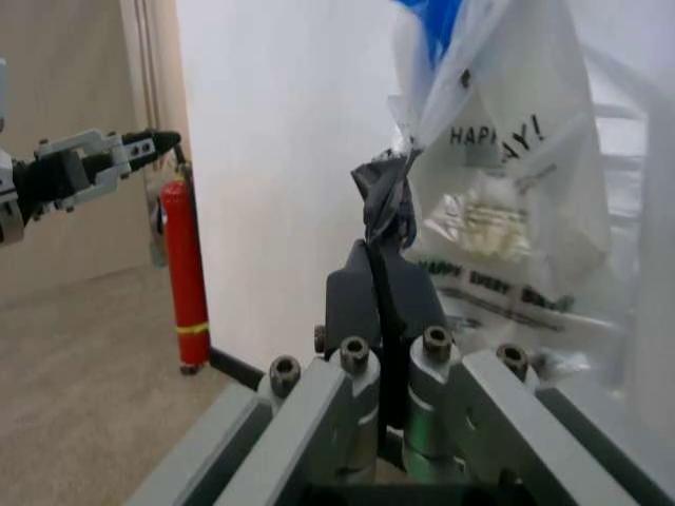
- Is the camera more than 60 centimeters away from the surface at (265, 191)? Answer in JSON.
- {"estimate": true}
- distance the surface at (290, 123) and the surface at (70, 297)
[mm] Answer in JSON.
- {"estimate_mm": 1634}
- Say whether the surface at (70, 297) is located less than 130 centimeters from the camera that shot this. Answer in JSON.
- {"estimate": false}
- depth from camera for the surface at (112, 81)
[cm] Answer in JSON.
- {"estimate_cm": 197.1}
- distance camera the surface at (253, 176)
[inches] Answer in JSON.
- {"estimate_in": 31.4}
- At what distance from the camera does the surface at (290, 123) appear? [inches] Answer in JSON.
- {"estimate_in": 27.7}
